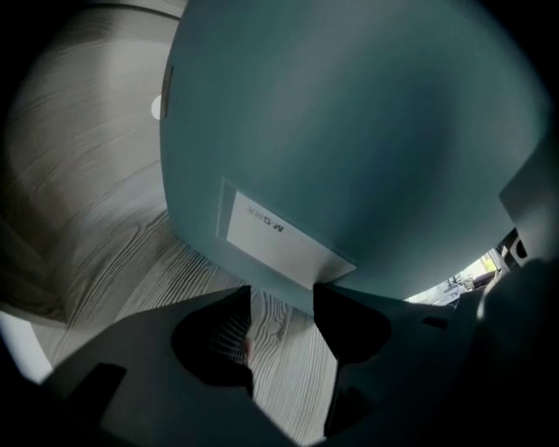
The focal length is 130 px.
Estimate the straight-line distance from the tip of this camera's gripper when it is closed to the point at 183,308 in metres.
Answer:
0.08

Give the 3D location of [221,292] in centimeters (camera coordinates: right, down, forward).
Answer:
(-3.5, 4.2, 7.0)

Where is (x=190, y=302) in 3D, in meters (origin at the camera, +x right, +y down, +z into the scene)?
(-0.043, 0.038, 0.051)

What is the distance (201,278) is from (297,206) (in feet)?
0.47

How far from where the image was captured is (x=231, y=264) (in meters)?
0.13

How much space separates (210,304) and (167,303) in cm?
10.8

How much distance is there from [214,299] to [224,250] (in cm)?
6.0

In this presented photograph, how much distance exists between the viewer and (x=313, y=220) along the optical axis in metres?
0.07

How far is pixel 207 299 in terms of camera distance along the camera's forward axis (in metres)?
0.06

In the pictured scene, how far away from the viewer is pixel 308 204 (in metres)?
0.06

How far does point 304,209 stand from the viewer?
2.48 inches

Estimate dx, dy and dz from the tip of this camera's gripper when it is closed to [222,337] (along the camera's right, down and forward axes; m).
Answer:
(-0.038, 0.007, -0.057)

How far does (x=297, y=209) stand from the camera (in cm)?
6.5

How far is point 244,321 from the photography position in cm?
8.4

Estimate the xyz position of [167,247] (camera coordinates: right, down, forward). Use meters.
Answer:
(-0.142, 0.031, 0.136)

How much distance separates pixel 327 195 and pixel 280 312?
0.15 m

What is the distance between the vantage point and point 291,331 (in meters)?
0.13

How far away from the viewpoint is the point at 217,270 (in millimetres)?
147

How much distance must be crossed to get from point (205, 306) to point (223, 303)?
0.037 ft

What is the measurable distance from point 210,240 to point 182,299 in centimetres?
7.7
